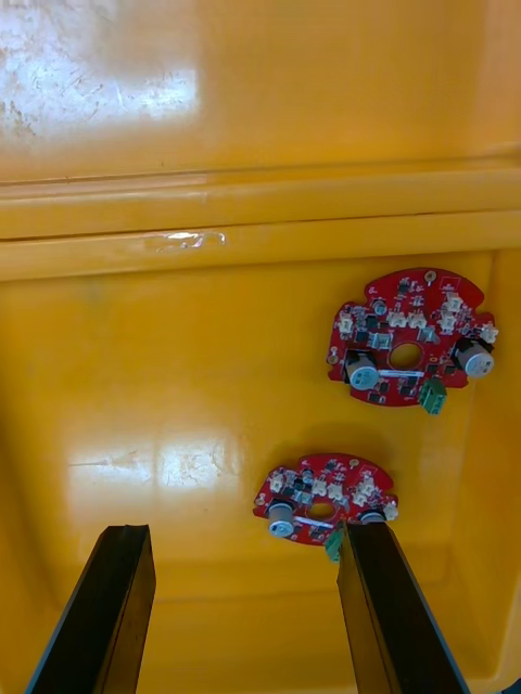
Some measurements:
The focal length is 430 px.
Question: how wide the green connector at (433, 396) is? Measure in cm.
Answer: 1.4 cm.

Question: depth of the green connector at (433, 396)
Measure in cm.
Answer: 24.7 cm.

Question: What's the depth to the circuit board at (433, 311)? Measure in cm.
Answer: 23.1 cm.

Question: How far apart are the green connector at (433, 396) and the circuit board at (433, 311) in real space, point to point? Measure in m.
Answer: 0.051 m.

